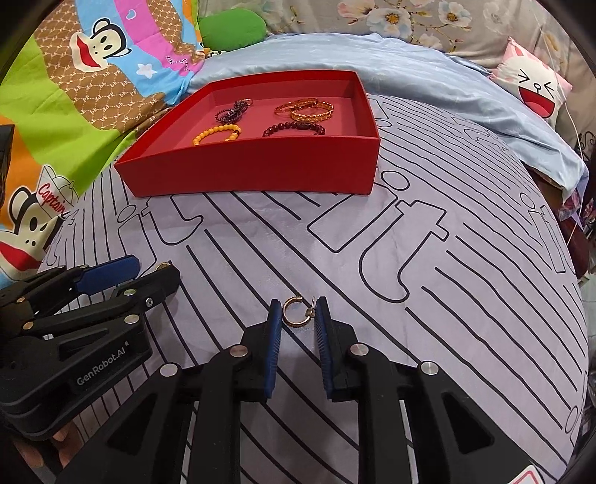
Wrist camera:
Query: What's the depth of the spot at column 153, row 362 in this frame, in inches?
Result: Roughly 4.4 in
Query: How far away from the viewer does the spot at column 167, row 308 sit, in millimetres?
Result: Roughly 133 mm
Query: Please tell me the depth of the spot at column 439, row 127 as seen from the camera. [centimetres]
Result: Roughly 24.0 cm
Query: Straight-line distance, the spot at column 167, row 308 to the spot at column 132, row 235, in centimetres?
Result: Roughly 9.4 cm
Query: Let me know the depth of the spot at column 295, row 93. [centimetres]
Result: Roughly 30.2 cm
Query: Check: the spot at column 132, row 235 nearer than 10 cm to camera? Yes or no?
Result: No
